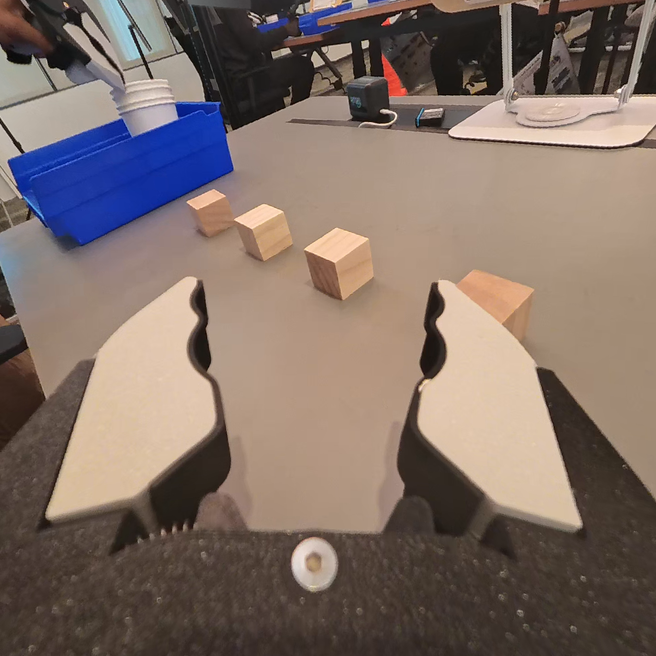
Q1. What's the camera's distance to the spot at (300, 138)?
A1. about 664 millimeters

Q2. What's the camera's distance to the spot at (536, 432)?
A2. about 75 millimeters

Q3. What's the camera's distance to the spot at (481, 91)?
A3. about 2562 millimeters

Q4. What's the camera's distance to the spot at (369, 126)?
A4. about 631 millimeters

